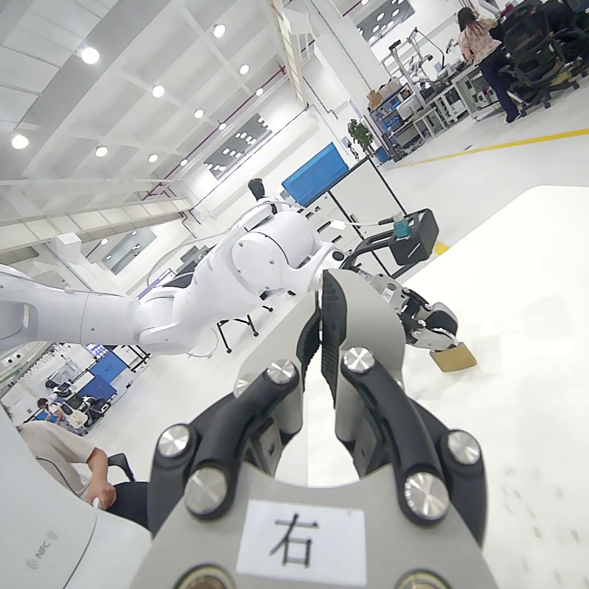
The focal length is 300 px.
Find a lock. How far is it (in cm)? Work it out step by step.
Location: (454, 354)
Endpoints: (435, 363), (472, 354)
Apparent size = √((472 - 435)² + (363 - 354)²) = 38 px
Actual size ≈ 4.3 cm
Distance = focal length · actual size / apparent size = 300 · 4.3 / 38 = 33.9 cm
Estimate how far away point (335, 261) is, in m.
0.36
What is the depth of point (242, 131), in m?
5.37
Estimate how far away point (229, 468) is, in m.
0.06
